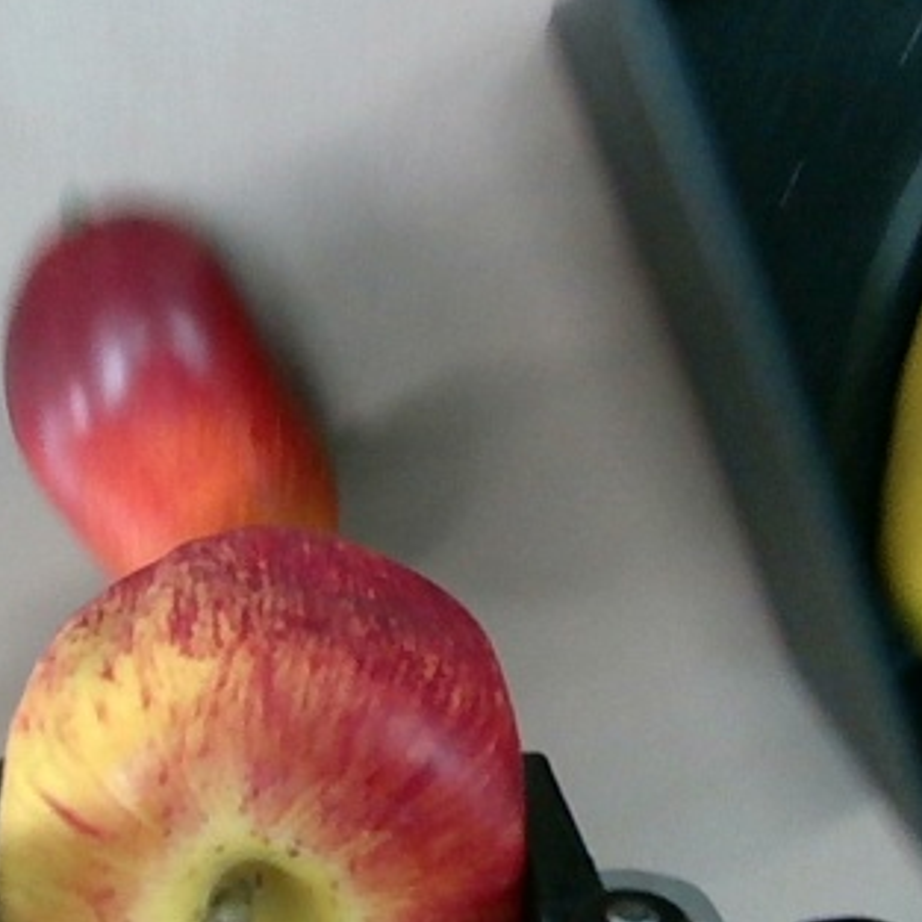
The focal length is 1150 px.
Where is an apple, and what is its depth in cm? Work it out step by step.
Location: (257, 835)
Edge pixels: (1, 798), (522, 798)
Size in the image = 522 - 1 = 521 px
Real size ≈ 5.7 cm
Distance from the camera = focal length * real size / size in the image = 1150 * 5.7 / 521 = 12.6 cm
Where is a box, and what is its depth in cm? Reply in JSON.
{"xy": [805, 45], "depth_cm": 29.5}
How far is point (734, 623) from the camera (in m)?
0.33
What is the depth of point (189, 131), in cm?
28.9
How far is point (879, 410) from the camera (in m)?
0.32
